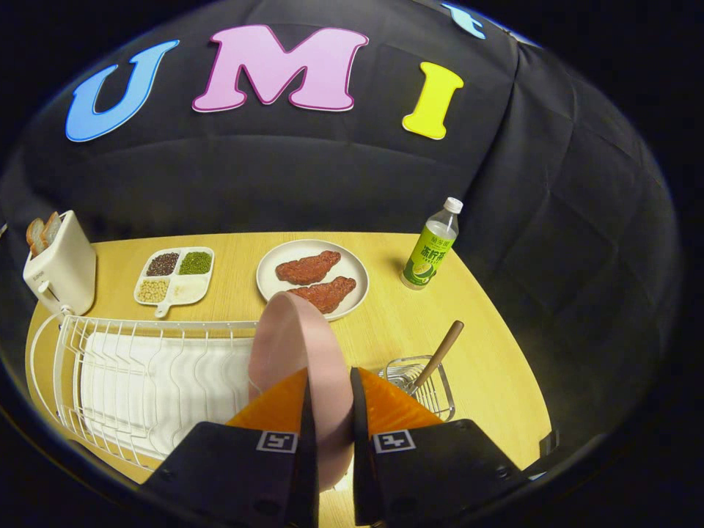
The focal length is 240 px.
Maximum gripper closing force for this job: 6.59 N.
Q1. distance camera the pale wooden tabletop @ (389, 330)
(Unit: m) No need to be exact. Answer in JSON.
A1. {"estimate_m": 0.37}

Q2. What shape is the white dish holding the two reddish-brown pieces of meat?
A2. Round

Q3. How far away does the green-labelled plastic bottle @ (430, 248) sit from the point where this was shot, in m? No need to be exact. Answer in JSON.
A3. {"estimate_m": 0.38}

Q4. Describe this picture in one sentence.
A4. A gripper holds a pink dish above a wooden table set with a dish rack, a toaster, a bottle and some food, in front of a dark backdrop with colourful letters.

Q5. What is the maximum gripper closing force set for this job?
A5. The maximum gripper closing force is 6.59 N.

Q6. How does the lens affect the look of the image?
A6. The wide fisheye lens makes the scene look curved, with dark corners.

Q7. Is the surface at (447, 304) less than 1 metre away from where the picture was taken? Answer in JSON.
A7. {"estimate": true}

